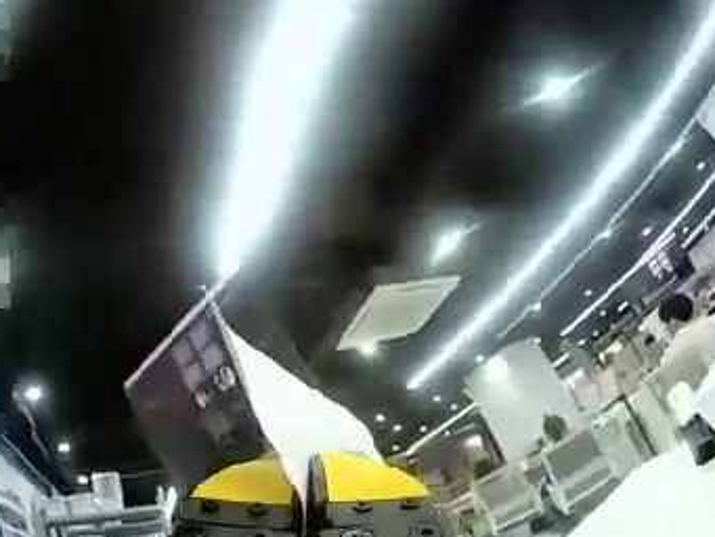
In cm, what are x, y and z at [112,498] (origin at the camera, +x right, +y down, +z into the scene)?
(-260.4, 257.2, 381.8)

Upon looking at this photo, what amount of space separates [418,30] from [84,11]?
65.81 inches

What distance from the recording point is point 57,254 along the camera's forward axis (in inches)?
84.40

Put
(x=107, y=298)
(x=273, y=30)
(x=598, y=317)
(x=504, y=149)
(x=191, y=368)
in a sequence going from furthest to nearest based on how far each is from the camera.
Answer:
(x=598, y=317)
(x=504, y=149)
(x=107, y=298)
(x=273, y=30)
(x=191, y=368)

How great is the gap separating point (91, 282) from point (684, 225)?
640.9 cm

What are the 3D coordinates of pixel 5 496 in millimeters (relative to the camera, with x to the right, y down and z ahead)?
(-2914, 2009, 2480)

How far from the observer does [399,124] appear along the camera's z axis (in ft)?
8.396

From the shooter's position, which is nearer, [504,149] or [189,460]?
[189,460]

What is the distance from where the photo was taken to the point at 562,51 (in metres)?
2.600

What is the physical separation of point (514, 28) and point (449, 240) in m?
1.733

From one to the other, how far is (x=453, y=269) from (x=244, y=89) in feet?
8.301

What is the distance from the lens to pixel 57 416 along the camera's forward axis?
3.244 m

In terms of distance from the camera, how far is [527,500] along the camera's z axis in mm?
3099

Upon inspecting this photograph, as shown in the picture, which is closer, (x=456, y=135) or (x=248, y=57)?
(x=248, y=57)

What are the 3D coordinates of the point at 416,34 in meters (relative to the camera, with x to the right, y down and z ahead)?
(0.346, -1.258, 2.144)

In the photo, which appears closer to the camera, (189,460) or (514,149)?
(189,460)

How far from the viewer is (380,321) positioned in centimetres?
373.4

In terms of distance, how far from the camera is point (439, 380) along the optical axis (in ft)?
17.956

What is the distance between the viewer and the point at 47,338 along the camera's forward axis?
8.380 ft

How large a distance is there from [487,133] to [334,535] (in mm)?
3116

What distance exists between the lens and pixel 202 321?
0.972 m

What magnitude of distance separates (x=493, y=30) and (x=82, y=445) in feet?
17.085

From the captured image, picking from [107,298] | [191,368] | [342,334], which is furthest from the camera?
[342,334]
